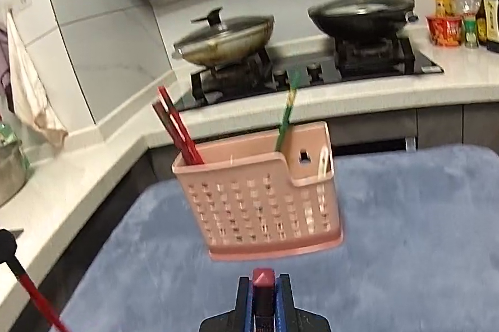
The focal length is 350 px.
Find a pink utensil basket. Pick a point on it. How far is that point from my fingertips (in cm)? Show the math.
Where the fingertips would meet: pixel (267, 298), depth: about 12.9 cm
Pink utensil basket: pixel (257, 201), depth: about 41.0 cm
Ahead = object depth - fingertip depth = 41.0 - 12.9 = 28.1 cm
Right of the fingertips: about -0.9 cm
Down from the fingertips: about -3.8 cm
Total distance = sqrt(ahead^2 + right^2 + down^2) = sqrt(28.1^2 + (-0.9)^2 + (-3.8)^2) = 28.4 cm
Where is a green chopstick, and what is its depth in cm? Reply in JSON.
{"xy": [283, 130], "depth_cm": 40.8}
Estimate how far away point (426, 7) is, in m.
1.036
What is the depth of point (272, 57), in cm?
122.3
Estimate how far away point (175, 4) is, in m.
1.163
